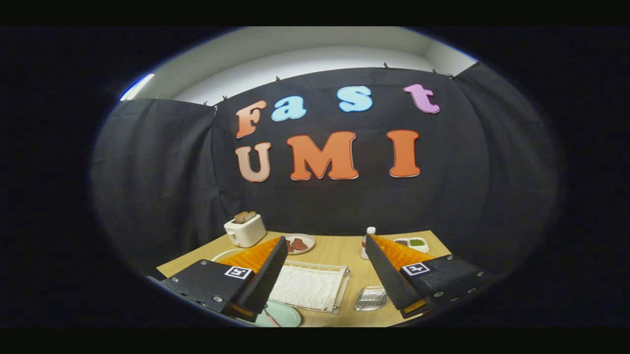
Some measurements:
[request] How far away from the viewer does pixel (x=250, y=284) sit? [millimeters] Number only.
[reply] 63
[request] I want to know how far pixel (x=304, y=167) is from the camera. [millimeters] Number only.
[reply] 791
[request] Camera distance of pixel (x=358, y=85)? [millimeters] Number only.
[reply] 639
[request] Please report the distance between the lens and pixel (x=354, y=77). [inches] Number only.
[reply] 24.9
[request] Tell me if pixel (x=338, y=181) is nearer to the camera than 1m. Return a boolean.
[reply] true
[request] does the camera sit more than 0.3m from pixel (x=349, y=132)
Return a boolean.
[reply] true
